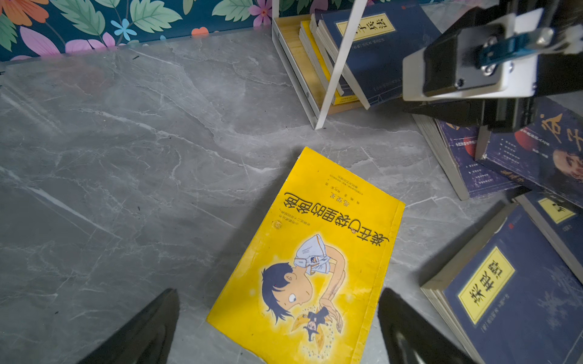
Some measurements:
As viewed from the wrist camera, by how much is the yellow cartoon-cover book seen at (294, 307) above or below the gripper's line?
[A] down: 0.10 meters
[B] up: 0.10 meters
A
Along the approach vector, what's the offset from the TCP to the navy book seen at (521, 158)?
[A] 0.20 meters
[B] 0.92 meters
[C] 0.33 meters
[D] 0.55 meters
A
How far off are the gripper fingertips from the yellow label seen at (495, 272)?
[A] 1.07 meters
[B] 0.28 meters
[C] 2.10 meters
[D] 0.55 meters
B
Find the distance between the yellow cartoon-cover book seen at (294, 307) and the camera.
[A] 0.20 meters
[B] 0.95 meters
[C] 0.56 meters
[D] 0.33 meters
A
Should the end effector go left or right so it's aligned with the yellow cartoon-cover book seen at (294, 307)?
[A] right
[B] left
A
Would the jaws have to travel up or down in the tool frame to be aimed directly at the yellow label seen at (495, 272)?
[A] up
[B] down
B
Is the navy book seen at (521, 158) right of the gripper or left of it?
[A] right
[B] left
A
